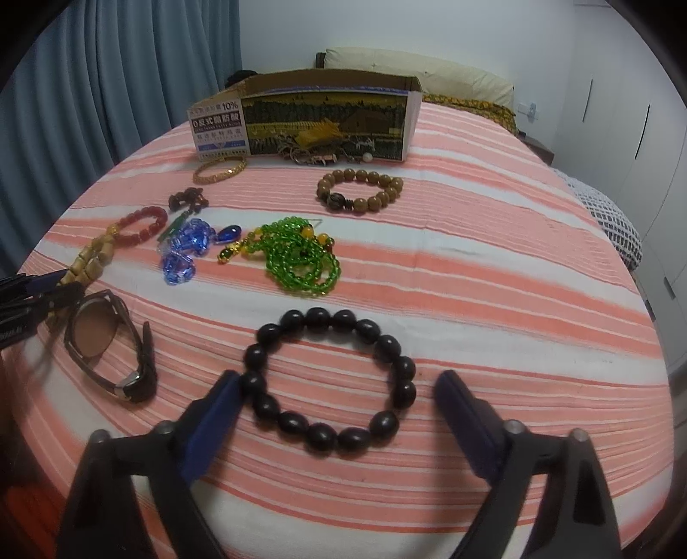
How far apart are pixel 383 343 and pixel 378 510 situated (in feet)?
0.252

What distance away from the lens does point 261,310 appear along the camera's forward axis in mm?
143

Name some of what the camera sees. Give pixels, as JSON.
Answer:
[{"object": "black bead bracelet", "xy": [330, 379]}]

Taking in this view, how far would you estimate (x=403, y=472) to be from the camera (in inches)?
3.55

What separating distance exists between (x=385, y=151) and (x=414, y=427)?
0.272 m

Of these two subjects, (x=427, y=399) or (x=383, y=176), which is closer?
(x=427, y=399)

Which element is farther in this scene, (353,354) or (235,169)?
(235,169)

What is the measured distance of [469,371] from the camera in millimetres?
118

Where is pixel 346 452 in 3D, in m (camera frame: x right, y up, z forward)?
(0.003, -0.065, 0.097)

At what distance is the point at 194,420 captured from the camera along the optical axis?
70 mm

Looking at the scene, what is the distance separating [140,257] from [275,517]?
212 mm

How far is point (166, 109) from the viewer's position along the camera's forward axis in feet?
3.652

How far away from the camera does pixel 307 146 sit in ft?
0.888

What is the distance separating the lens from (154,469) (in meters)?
0.046

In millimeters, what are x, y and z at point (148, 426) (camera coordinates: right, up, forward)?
(-96, -65, 95)

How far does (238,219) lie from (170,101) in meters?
1.841

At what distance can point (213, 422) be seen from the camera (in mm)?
77

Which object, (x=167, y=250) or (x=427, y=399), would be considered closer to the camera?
(x=427, y=399)
